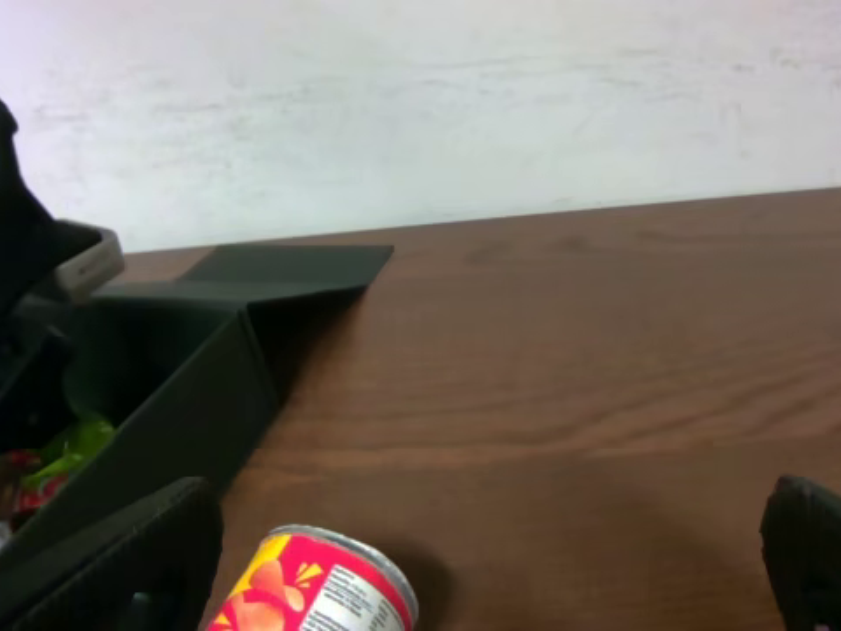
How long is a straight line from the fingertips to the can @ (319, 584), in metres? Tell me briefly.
The can @ (319, 584) lies roughly 0.123 metres from the fingertips.

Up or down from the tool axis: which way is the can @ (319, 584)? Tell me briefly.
It's down.

